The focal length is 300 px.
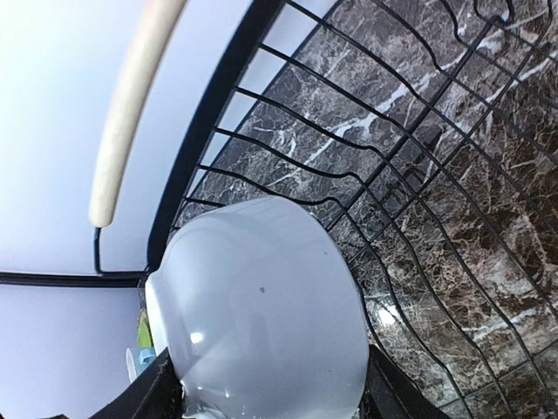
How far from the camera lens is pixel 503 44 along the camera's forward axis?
14.7cm

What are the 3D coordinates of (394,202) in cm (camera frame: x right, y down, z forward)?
(9.7, -0.6, 22.2)

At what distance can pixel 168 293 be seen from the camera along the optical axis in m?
0.084

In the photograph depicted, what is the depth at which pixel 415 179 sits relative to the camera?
20.9 centimetres

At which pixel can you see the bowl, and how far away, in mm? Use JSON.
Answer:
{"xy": [262, 305], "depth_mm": 77}

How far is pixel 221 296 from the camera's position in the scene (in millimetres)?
77

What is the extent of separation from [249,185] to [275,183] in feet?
0.173

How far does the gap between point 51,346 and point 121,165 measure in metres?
0.821

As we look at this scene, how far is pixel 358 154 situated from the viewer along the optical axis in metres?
0.254

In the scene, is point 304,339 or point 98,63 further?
point 98,63

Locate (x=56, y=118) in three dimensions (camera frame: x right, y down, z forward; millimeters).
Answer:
(-295, -126, 325)

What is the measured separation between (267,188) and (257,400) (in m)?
0.293

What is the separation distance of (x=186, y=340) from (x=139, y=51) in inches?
4.79

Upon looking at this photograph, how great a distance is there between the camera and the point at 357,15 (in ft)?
0.846

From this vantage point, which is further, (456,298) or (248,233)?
(456,298)

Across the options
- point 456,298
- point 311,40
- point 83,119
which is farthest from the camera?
point 83,119

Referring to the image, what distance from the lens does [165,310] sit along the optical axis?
83 millimetres

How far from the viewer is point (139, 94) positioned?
0.127m
